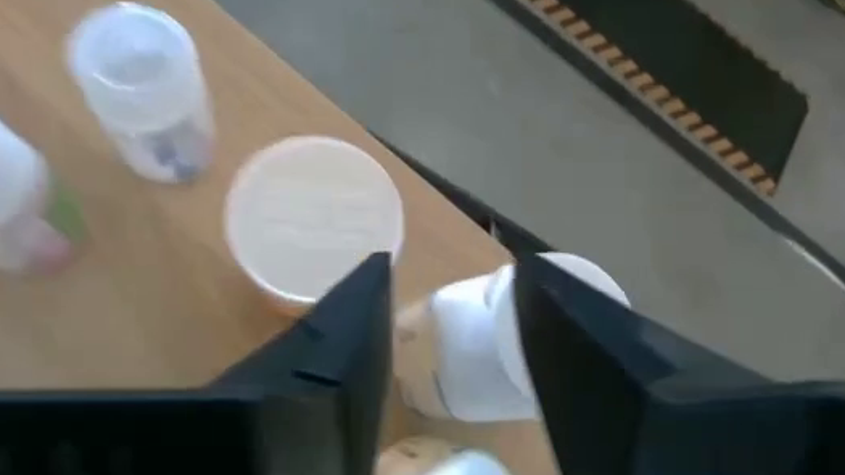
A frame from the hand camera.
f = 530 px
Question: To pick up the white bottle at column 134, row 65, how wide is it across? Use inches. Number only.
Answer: 1.3

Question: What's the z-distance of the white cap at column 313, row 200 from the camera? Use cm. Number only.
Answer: 13.9

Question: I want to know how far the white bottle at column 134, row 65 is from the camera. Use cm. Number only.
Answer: 14.6

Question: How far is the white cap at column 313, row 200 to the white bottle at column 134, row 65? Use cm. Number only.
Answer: 6.4

